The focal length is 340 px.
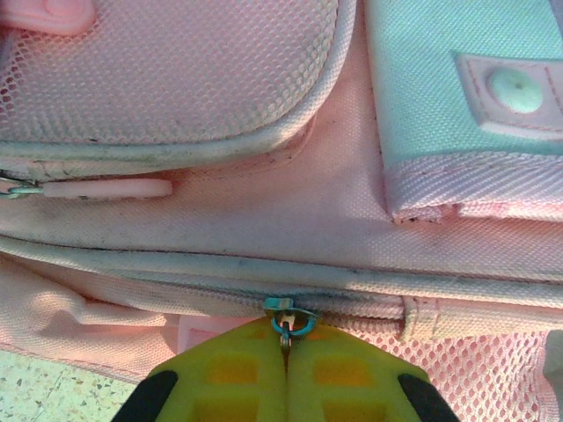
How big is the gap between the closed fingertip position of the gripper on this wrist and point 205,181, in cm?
4.8

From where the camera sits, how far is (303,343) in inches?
2.90

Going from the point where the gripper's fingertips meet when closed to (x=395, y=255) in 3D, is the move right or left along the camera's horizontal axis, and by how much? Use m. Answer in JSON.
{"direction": "right", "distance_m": 0.027}

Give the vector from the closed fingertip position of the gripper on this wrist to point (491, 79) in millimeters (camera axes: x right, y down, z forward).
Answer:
(58, -71, 3)

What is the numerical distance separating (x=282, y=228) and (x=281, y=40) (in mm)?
49

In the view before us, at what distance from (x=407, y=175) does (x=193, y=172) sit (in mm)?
56

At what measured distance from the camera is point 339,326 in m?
0.090

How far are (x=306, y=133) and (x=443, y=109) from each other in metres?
0.038

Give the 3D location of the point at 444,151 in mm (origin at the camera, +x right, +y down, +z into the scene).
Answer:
(42, -15, 87)

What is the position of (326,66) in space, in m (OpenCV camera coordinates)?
(0.012, -0.037, 0.088)

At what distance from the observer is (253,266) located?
85 mm

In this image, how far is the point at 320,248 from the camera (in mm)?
85

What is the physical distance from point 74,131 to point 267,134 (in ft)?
0.156

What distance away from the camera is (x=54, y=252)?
9.0cm

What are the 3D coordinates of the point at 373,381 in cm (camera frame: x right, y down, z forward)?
(1.6, 3.0, 6.0)

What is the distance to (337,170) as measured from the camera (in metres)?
0.091

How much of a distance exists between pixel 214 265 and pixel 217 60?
0.172ft

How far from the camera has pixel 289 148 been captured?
0.091m

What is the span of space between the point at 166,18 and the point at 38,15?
0.107 feet

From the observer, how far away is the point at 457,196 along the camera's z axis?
8.3 cm

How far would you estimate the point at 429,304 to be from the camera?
86mm
